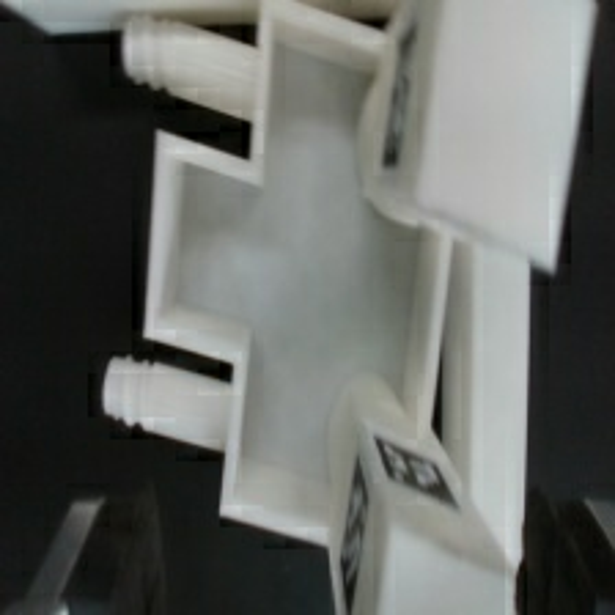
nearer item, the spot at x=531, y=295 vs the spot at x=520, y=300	spot at x=520, y=300
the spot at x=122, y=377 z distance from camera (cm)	15.4
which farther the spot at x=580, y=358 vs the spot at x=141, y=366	spot at x=580, y=358
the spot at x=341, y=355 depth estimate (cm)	17.5
